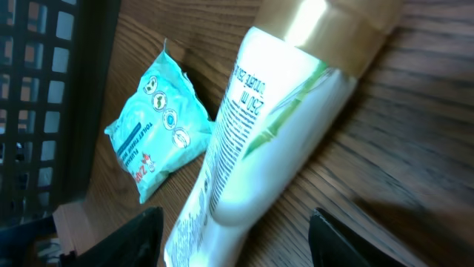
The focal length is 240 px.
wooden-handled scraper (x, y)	Not in the image.
